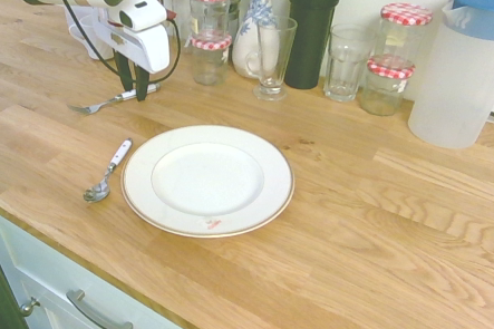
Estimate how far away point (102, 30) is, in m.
0.829
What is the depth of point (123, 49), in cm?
79.5
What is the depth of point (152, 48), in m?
0.719
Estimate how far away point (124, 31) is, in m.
0.766
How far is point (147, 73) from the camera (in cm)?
80.9
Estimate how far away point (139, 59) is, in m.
0.761
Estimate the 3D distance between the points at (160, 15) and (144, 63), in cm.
8.6
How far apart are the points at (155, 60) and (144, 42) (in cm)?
3.7
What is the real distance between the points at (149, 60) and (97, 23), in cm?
17.5
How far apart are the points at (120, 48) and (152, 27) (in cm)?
10.5
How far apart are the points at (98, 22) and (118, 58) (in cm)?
7.4
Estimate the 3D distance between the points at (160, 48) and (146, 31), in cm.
3.5
